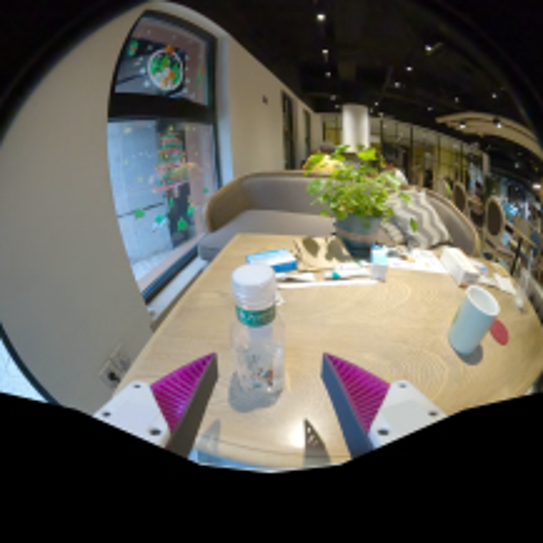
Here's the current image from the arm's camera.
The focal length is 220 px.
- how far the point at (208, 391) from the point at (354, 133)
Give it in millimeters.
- 5509 mm.
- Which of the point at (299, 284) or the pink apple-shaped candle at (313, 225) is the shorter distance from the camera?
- The camera can't see the pink apple-shaped candle from here.
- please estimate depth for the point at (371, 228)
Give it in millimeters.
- 524 mm.
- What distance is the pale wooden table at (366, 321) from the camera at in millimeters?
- 355 mm.
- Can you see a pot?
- Yes.
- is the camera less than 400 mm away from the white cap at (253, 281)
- Yes.
